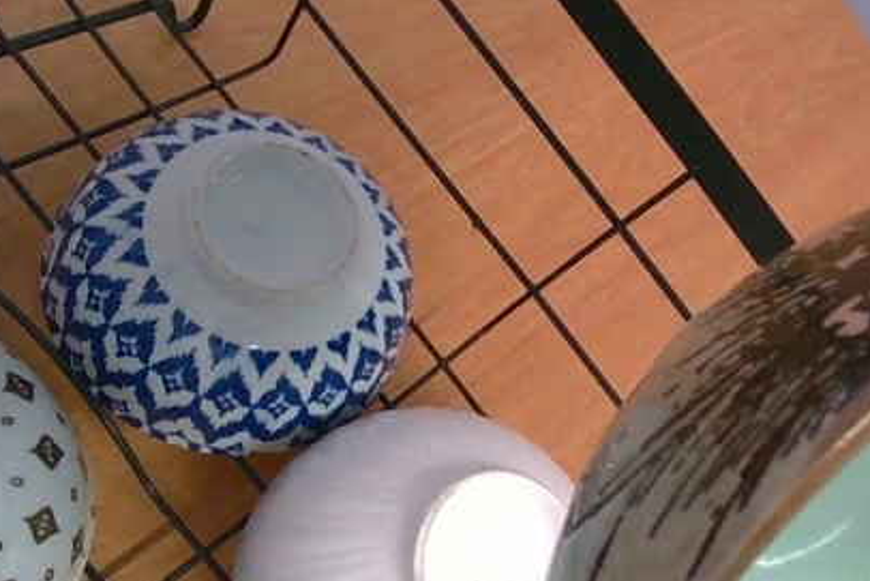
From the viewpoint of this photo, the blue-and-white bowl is 0.229 m away.
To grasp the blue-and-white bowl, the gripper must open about 0.108 m.
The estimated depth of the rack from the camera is 0.322 m.
